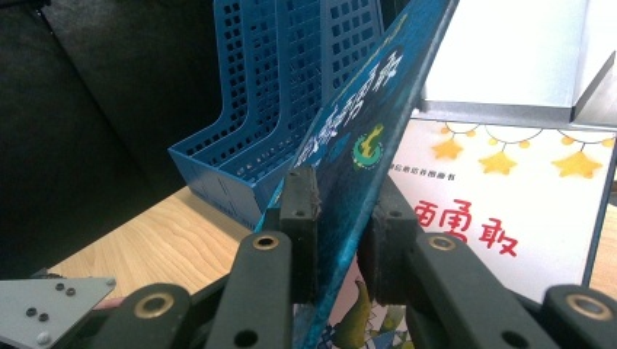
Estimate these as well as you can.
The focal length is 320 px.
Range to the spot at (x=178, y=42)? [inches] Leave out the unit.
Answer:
46
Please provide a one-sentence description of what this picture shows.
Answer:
A dark gripper holds a thin blue book upright above a light wooden surface, with a blue perforated plastic holder behind it and a white cover bearing red characters and yellow stars to the right.
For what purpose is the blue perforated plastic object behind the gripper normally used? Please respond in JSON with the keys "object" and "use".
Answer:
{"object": "blue perforated plastic holder", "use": "storing and organizing items such as books or files"}
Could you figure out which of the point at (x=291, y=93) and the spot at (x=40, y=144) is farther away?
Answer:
spot at (x=40, y=144)
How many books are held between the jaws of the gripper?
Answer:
There is one book held between the jaws of the gripper.
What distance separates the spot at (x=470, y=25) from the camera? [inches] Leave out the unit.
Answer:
60
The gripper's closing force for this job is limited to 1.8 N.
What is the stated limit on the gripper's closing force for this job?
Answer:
1.8 N
